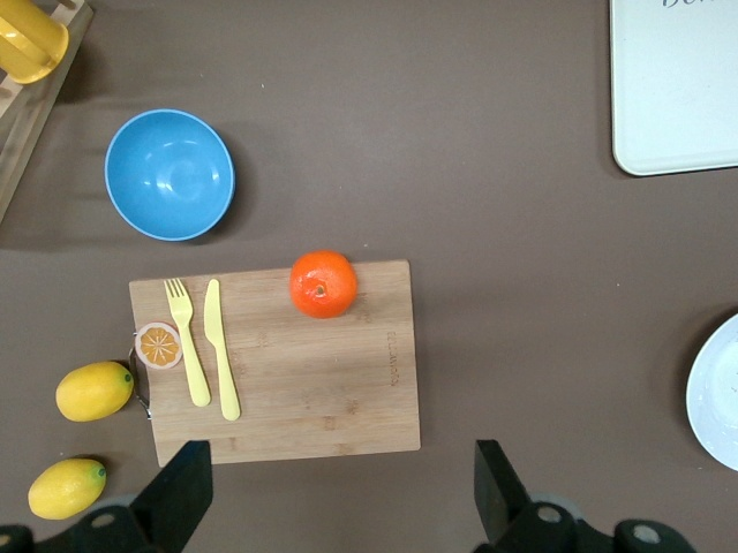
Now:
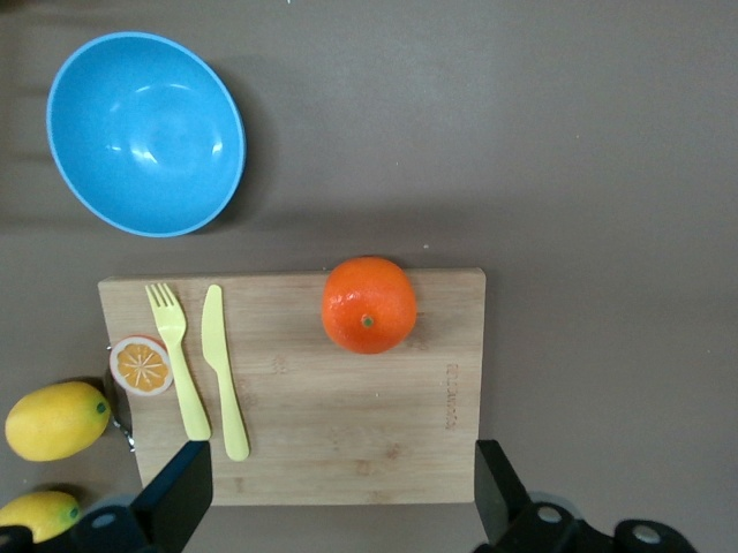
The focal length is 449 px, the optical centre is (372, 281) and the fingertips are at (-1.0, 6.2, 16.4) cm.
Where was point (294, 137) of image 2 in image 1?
[269, 173]
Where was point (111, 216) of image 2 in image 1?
[142, 227]
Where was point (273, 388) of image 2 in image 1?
[258, 359]
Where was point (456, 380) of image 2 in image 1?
[395, 345]
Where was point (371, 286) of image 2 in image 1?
[322, 266]
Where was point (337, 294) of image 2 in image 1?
[298, 274]
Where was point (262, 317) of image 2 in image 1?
[248, 302]
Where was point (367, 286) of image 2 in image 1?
[319, 266]
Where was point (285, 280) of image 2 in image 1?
[264, 273]
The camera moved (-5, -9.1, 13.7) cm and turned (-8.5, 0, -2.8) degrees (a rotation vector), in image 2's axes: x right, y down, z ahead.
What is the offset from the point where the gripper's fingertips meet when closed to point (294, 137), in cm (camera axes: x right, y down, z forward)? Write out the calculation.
Match in image 1: (269, 173)
Lens distortion: small
Corrected for the turn = (269, 173) rotated by (8.5, 0, 2.8) degrees = (271, 94)
Shift in y = 94 - 137 = -43 px
Pixels from centre = 94 - 281 = -187 px
Depth = (focal length × move down - pixels from centre × move ahead) / shift = (449 × (-9.1) - (-187) × 13.7) / (-43) = (-4085.9 - (-2561.9)) / (-43) = -1524 / (-43) = 35.4 cm
Right of the camera = (x - centre x) × depth / focal length = (294 - 372) × 35.4 / 449 = -6.1 cm
Down from the camera = (y - centre y) × depth / focal length = (137 - 281) × 35.4 / 449 = -11.4 cm
Offset = (right, down, depth) - fingertips = (-6.1, -11.4, 35.4) - (-1.0, 6.2, 16.4) = (-5.1, -17.6, 19.0) cm
Between the fingers? no
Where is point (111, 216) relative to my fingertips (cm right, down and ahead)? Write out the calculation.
Match in image 1: (142, 227)
Lens distortion: small
Corrected for the turn = (142, 227) rotated by (8.5, 0, 2.8) degrees = (139, 146)
Shift in y = 146 - 216 = -70 px
Pixels from centre = 146 - 281 = -135 px
Depth = (focal length × move down - pixels from centre × move ahead) / shift = (449 × (-9.1) - (-135) × 13.7) / (-70) = (-4085.9 - (-1849.5)) / (-70) = -2236.4 / (-70) = 31.9 cm
Right of the camera ≈ -18.8 cm
Down from the camera ≈ -4.7 cm
Offset = (right, down, depth) - fingertips = (-18.8, -4.7, 31.9) - (-1.0, 6.2, 16.4) = (-17.8, -10.9, 15.5) cm
Between the fingers? no
